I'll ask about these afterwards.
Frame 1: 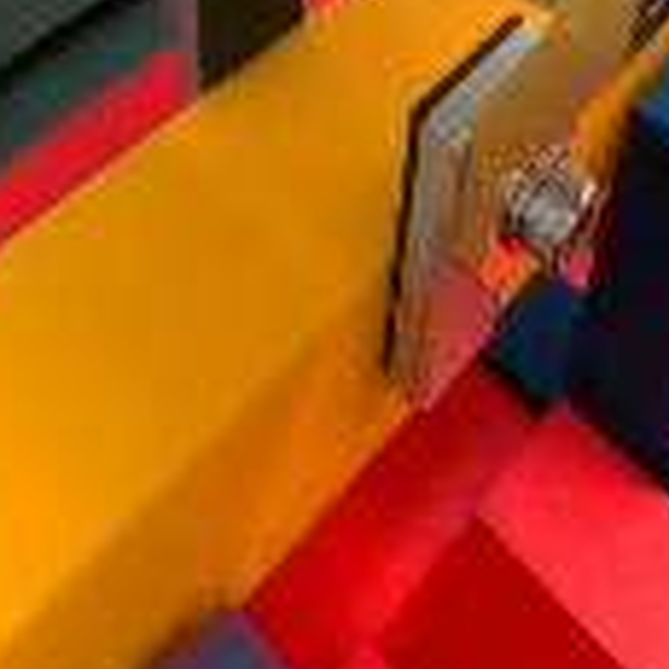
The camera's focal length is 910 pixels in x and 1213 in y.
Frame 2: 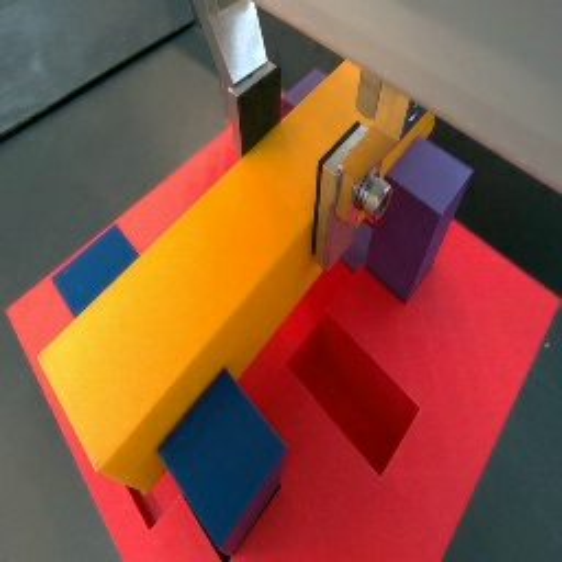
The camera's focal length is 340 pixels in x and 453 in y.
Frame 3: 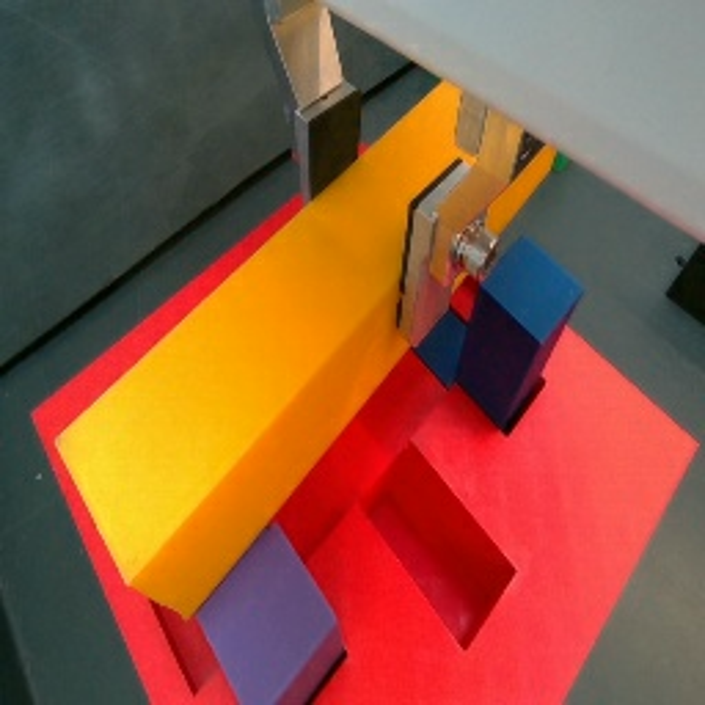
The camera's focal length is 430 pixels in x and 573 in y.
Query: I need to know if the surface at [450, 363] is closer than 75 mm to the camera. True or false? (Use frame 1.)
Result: False
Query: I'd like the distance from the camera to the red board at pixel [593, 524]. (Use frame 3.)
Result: 184 mm
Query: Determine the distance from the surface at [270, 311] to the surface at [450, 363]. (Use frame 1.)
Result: 31 mm
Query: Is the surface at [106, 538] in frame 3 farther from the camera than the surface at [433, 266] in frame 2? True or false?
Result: False
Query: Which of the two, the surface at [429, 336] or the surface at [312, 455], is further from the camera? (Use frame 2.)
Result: The surface at [429, 336]
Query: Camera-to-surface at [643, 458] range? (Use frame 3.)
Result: 196 mm
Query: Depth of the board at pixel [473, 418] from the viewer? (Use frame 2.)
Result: 165 mm
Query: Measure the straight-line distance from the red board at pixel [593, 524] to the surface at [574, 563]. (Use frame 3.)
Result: 17 mm
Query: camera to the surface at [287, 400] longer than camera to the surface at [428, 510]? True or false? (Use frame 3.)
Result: False
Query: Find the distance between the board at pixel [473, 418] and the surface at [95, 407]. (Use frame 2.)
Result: 164 mm
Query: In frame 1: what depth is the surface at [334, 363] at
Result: 125 mm
